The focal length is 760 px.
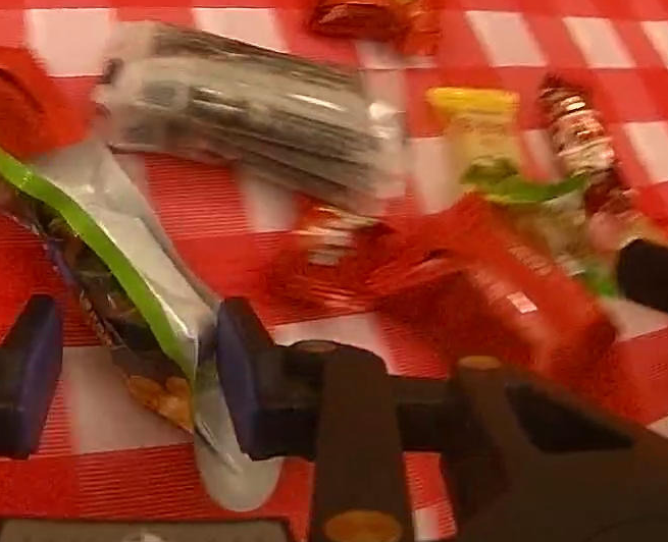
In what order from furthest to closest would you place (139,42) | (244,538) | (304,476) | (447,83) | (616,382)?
(447,83)
(616,382)
(139,42)
(304,476)
(244,538)

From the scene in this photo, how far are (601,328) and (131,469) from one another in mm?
123

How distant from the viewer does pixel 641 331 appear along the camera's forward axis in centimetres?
24.0

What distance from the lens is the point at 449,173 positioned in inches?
9.47

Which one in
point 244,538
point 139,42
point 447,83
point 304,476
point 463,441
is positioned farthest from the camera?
point 447,83

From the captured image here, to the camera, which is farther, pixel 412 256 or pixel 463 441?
pixel 412 256

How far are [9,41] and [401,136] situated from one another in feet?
0.394

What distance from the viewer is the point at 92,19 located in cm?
21.9

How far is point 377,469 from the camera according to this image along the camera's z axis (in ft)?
0.257

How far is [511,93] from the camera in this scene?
27.0 cm

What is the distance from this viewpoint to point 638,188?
10.72 inches

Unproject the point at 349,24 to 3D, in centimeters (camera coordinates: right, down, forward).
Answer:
(0.7, -8.2, 24.8)

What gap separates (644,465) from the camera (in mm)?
77

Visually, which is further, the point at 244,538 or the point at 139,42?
the point at 139,42

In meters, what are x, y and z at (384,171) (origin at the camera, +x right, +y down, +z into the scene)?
(0.014, -0.027, 0.212)

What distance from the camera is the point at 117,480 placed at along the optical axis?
0.164 m

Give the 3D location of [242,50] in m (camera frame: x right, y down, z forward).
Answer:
(-0.025, -0.062, 0.207)

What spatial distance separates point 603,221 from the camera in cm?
24.7

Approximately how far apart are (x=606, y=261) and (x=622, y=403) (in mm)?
46

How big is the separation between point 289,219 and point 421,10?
0.314 ft

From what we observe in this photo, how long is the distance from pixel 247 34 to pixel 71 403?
13.5 centimetres

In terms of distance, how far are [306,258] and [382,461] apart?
4.44 inches
